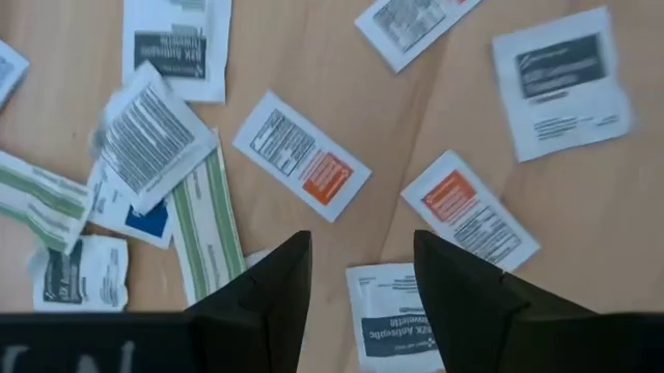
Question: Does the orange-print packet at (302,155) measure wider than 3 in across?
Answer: nope

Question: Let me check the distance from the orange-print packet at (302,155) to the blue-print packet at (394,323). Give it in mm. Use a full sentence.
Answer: A string stretched from the orange-print packet at (302,155) to the blue-print packet at (394,323) would measure 93 mm.

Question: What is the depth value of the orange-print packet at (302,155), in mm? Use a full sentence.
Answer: The z-distance from the camera to the orange-print packet at (302,155) is 161 mm.

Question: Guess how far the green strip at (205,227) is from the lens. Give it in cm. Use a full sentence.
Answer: From where the picture was taken, the green strip at (205,227) is about 16.6 cm away.

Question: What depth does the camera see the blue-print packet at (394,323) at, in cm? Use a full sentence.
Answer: Along the camera's viewing axis, the blue-print packet at (394,323) is 16.3 cm out.

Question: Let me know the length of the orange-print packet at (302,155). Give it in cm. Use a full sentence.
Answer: The true length of the orange-print packet at (302,155), not its pixel size, is 6.3 cm.

